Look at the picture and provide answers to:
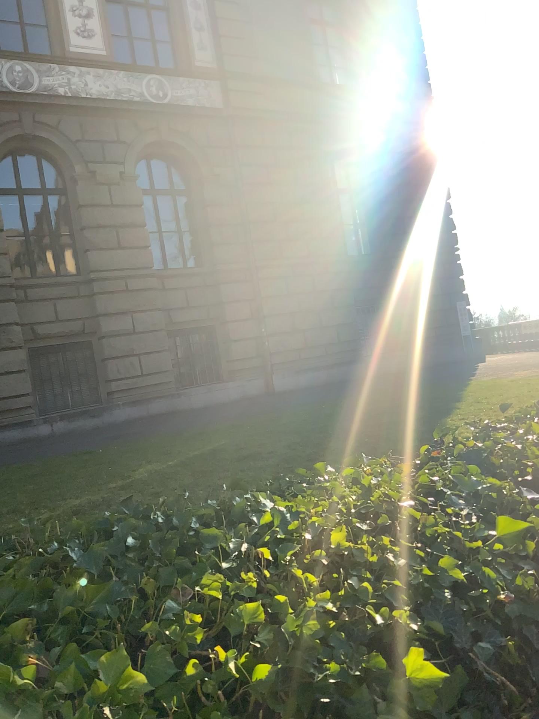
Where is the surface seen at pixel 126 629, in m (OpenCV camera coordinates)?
(-0.20, 0.39, 0.84)

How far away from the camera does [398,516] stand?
1166mm

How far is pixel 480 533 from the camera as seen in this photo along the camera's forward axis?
110 centimetres

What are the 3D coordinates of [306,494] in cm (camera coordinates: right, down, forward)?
(8, 31, 128)

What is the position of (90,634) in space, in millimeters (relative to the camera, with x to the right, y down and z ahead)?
(-248, 393, 829)

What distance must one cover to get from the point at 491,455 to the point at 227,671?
3.36 ft

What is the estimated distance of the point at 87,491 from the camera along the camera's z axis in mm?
4734

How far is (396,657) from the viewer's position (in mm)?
849

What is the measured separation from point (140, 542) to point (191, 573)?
135mm

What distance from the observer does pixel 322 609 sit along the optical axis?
866 millimetres

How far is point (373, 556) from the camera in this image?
3.34 ft

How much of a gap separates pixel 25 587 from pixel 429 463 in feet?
3.30

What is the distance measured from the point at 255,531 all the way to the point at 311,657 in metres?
0.31

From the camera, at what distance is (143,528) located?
43.4 inches

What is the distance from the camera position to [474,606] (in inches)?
36.7

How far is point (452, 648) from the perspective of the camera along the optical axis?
0.85 metres
